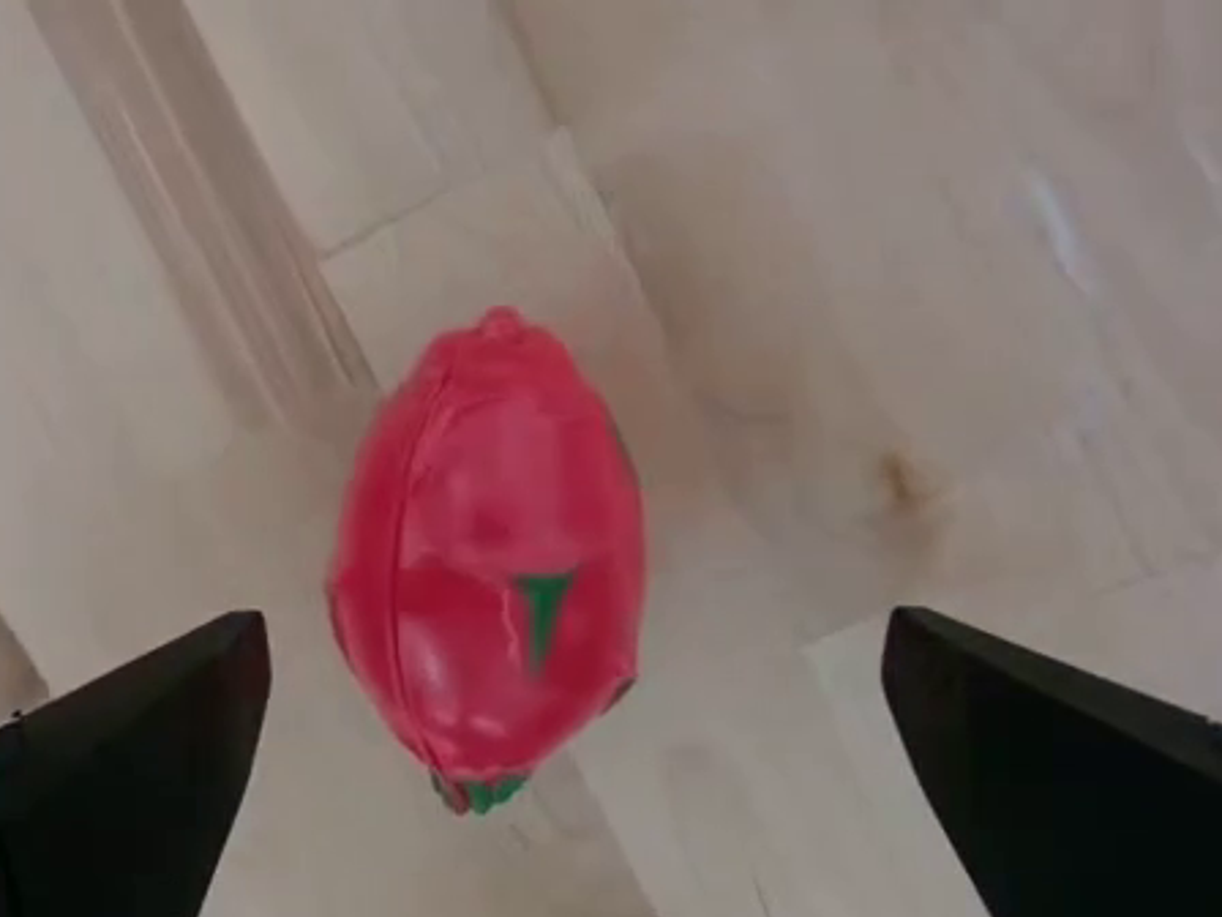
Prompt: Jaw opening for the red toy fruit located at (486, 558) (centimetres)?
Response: Roughly 5.0cm.

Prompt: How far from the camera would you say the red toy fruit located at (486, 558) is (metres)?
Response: Roughly 0.112m.

